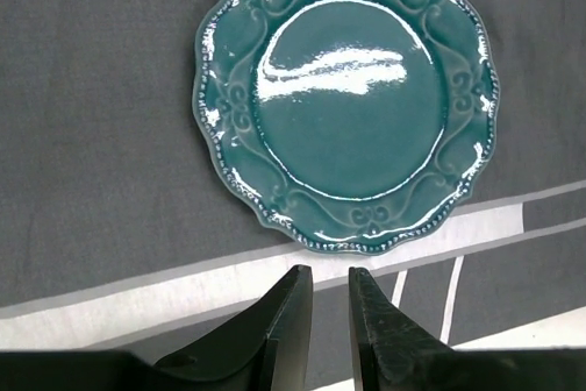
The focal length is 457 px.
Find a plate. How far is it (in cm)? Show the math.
Pixel: (348, 97)
Endpoints: (193, 96), (498, 96)
Size in the image = 498 - 193 = 305 px
Physical size ≈ 20.7 cm
Depth = focal length * physical size / size in the image = 457 * 20.7 / 305 = 31.0 cm
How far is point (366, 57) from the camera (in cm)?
30.6
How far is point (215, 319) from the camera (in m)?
0.293
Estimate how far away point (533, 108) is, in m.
0.349
